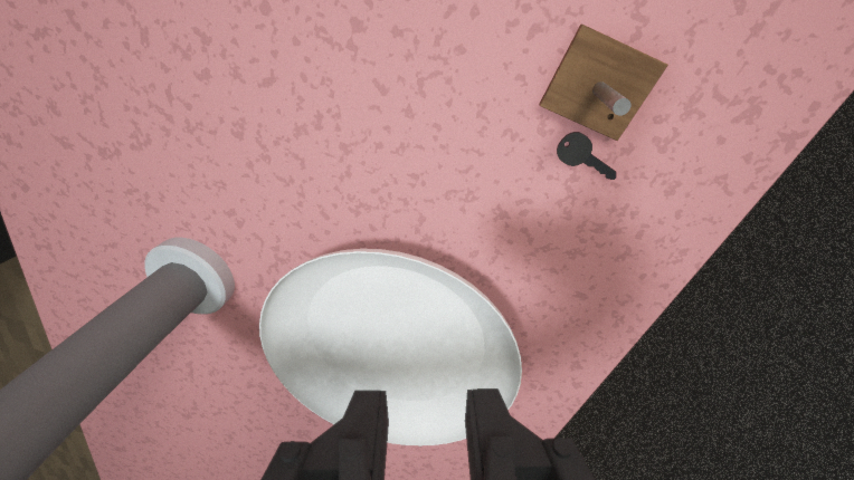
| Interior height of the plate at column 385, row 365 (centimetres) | 3.5 |
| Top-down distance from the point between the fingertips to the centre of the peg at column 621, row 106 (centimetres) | 9.9 |
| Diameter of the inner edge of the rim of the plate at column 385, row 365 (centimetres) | 27.2 |
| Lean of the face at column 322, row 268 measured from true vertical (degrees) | 56 |
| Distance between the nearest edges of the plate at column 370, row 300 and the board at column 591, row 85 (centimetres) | 14.7 |
